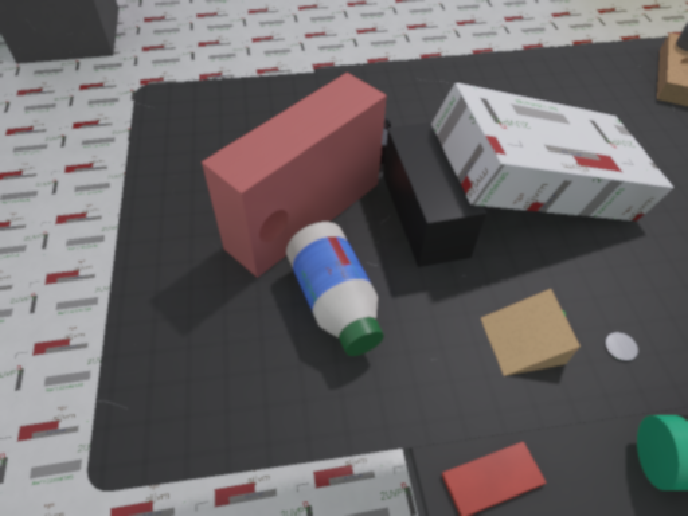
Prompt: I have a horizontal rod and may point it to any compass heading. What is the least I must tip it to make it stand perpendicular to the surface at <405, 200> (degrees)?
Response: 0

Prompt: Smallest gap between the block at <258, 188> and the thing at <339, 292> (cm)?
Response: 1.3

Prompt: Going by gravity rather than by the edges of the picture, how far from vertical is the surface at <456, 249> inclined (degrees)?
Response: 0

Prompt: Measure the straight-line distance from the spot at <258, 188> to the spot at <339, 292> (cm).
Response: 9.2

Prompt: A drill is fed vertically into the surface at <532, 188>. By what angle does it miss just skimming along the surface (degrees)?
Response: 0

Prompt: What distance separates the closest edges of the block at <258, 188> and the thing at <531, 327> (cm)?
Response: 15.6

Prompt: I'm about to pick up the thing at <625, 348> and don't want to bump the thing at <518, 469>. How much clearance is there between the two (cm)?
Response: 10.6

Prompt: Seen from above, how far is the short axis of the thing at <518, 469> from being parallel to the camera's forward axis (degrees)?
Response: 20

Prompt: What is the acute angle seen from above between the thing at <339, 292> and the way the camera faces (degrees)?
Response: 25

